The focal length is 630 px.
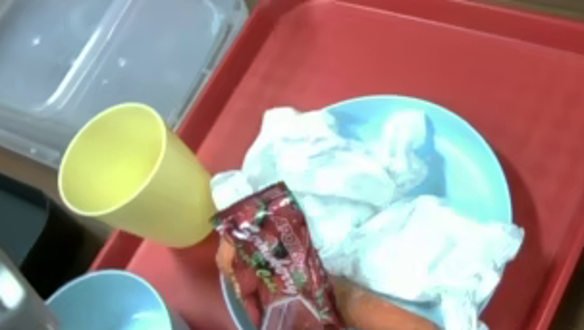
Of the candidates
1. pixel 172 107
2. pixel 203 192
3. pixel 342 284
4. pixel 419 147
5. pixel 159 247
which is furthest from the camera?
pixel 172 107

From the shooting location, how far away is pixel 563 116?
0.368 meters

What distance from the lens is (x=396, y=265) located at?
349mm

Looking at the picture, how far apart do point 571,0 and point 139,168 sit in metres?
0.313

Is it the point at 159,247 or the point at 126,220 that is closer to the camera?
the point at 126,220

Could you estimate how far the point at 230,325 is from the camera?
1.327ft

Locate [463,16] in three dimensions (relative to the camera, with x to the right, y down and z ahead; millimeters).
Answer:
(118, -101, 424)

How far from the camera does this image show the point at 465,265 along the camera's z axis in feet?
1.044

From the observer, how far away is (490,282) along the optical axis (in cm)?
31.2

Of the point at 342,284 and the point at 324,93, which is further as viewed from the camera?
the point at 324,93

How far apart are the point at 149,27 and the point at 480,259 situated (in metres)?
0.280

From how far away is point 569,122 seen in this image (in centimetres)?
36.5

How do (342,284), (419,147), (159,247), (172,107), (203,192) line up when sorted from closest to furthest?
(342,284), (419,147), (203,192), (159,247), (172,107)

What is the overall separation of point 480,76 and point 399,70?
0.058m

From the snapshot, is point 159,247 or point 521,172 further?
point 159,247

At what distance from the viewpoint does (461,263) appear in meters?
0.320

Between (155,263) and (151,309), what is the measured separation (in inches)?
1.69

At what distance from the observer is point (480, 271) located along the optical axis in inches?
12.33

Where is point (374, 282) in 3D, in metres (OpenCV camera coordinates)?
(0.048, 0.068, 0.354)

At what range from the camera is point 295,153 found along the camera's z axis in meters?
0.386

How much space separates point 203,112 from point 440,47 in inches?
7.21

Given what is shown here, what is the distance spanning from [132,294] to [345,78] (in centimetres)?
20.7

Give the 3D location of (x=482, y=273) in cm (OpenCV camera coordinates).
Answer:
(9.9, 5.6, 31.2)
